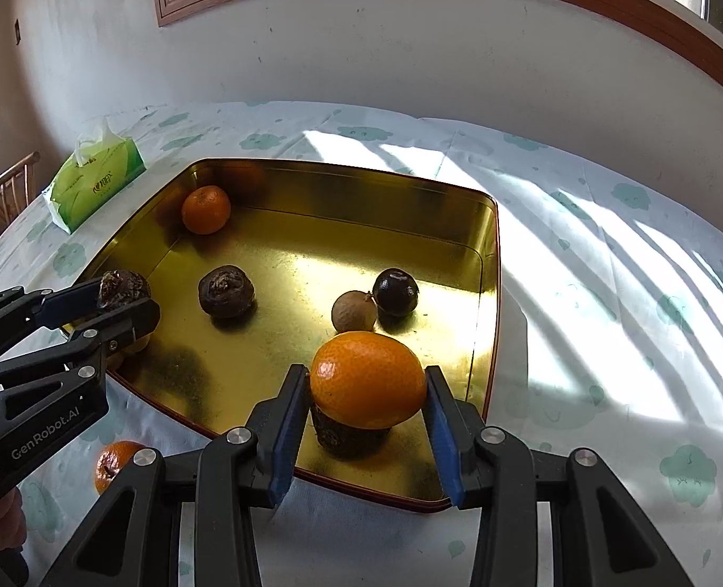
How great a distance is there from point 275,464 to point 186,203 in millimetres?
227

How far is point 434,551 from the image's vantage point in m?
0.11

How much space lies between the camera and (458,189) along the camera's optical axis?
0.19 m

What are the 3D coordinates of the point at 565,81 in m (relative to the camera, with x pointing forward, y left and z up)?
(0.349, -0.313, 0.327)

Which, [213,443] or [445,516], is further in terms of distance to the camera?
[445,516]

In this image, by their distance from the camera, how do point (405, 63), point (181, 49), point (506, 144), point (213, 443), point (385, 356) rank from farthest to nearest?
point (181, 49)
point (405, 63)
point (506, 144)
point (385, 356)
point (213, 443)

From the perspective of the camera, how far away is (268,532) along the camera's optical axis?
4.49 inches

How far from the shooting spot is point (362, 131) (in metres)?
0.36

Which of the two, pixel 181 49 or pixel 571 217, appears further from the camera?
pixel 181 49

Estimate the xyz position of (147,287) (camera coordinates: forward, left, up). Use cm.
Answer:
(15.2, 11.8, 0.3)

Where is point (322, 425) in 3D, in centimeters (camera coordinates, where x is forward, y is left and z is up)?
(13.1, 1.7, -5.7)

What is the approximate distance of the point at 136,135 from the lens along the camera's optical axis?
17.92 inches

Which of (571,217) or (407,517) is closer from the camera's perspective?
(407,517)

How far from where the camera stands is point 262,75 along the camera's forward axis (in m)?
0.56

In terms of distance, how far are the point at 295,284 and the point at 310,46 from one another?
20.98 inches

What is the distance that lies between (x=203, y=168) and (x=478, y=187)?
0.24m

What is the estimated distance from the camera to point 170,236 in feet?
0.76

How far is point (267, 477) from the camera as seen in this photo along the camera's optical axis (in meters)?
0.07

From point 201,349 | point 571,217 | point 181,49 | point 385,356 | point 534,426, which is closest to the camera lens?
point 385,356

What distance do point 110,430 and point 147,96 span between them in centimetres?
102.8

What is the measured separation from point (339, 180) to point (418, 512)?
0.20 m

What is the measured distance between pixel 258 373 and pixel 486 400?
0.390 feet

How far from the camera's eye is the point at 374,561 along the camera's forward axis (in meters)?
0.11
